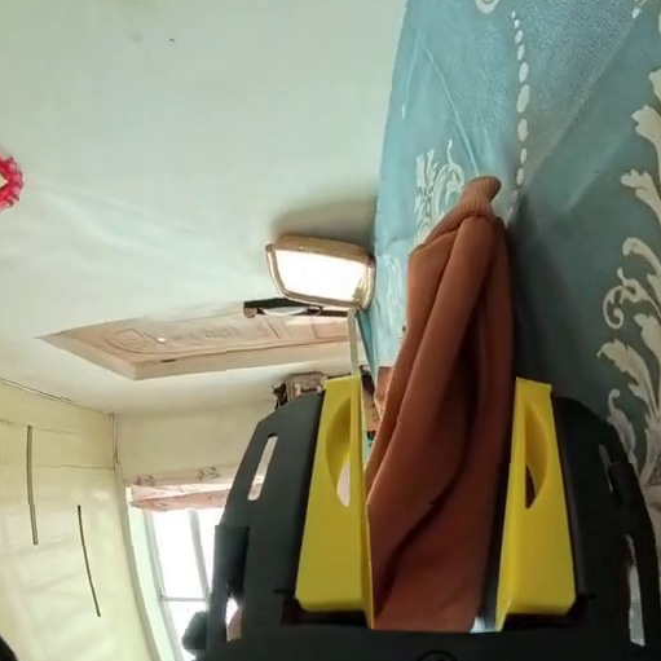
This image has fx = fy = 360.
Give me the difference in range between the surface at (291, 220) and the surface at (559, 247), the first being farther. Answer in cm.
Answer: 121 cm
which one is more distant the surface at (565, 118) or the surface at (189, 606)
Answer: the surface at (189, 606)
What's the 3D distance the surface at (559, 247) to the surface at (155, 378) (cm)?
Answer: 375 cm
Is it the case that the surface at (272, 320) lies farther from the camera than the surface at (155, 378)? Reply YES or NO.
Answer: NO
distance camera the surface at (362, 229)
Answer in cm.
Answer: 148 cm
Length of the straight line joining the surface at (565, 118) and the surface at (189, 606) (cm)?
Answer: 588 cm
